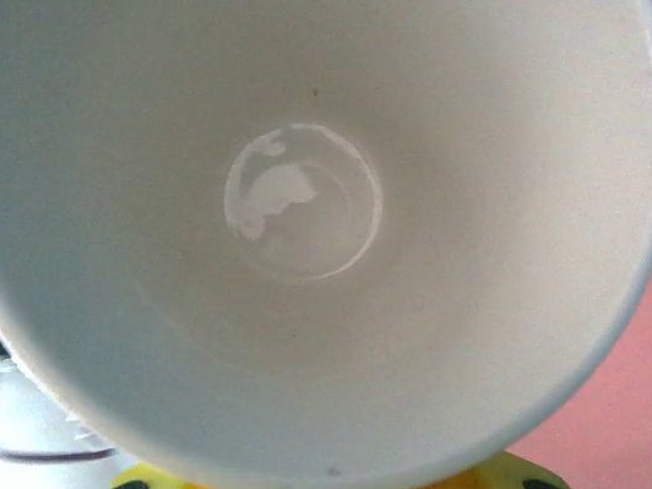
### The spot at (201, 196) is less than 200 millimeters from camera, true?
Yes.

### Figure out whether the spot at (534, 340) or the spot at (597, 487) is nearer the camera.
Pretty sure it's the spot at (534, 340).

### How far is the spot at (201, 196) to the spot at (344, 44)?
The distance is about 49 millimeters.

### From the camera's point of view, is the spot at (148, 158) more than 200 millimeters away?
No.

